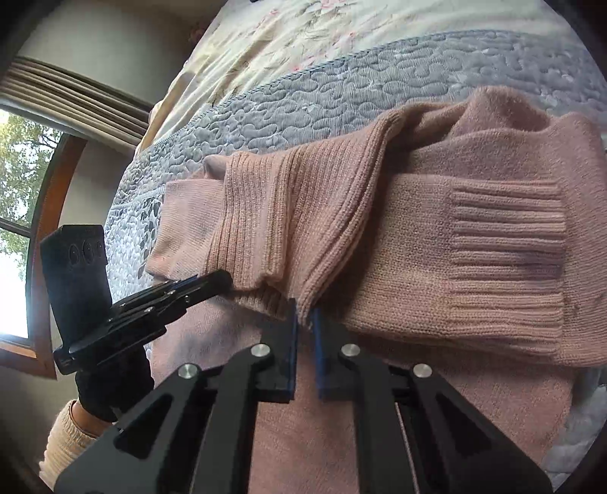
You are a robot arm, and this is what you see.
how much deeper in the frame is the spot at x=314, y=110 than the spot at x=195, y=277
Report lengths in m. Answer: About 0.063 meters.
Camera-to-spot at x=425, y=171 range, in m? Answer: About 0.134 meters.
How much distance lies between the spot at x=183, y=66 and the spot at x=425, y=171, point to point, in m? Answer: About 1.877 meters.
